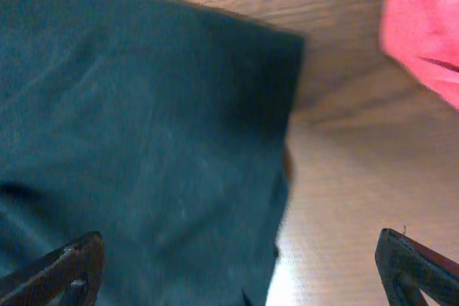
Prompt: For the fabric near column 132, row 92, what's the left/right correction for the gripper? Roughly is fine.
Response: left 8 cm

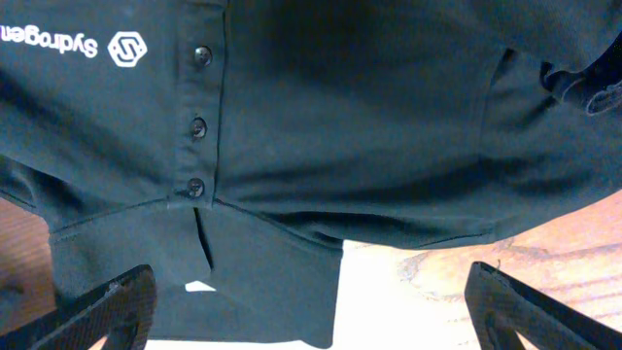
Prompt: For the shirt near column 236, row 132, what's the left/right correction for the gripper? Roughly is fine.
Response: left 5 cm

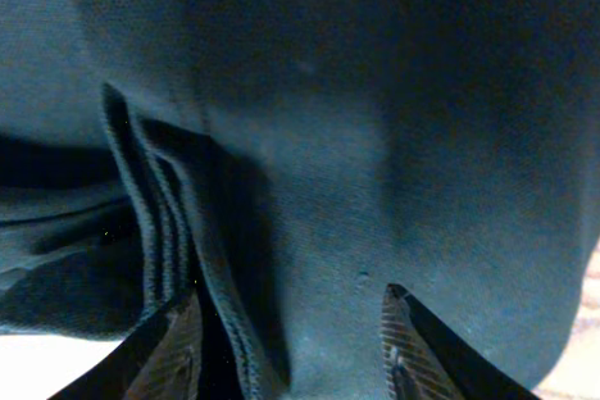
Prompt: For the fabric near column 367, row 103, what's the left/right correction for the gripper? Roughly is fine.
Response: right 2 cm

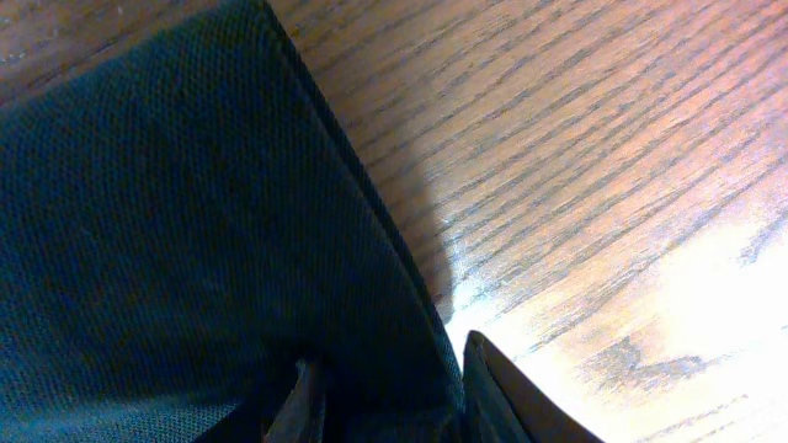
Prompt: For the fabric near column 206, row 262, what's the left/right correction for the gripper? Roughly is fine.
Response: left 4 cm

